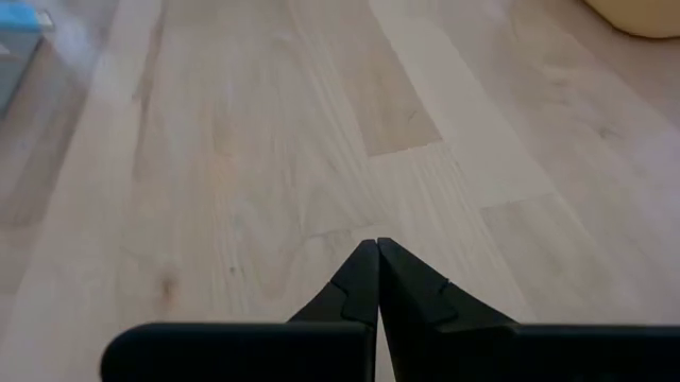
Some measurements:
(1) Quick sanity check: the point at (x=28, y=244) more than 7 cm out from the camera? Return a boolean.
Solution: True
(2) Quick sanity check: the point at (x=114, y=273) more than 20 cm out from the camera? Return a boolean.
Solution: False
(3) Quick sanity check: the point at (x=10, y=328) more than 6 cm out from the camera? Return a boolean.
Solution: True
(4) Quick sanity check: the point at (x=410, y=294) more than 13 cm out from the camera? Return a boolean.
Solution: False
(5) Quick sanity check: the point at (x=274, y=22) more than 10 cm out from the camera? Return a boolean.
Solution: True
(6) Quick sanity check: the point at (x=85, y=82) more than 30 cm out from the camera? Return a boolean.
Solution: False
